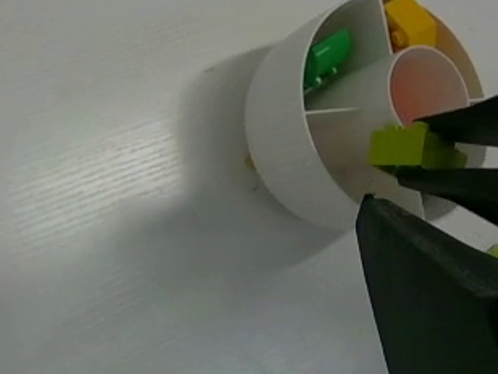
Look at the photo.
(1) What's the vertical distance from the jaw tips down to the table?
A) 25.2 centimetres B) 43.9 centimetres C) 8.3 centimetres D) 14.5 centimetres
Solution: A)
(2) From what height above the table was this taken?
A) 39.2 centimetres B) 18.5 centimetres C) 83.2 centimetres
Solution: A)
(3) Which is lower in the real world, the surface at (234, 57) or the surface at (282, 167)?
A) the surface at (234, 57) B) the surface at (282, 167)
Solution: A)
